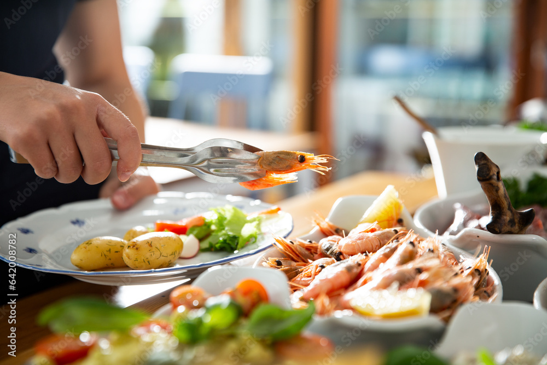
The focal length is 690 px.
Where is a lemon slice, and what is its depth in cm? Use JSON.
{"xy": [393, 303], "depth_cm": 46.8}
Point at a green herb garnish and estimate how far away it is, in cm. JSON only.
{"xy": [88, 316], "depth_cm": 41.6}
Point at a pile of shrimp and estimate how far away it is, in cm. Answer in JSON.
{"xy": [379, 268], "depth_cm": 54.4}
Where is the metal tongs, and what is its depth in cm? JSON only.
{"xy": [197, 160], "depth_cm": 65.8}
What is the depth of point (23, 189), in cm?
89.6
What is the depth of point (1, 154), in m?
0.870
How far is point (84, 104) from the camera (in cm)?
63.7
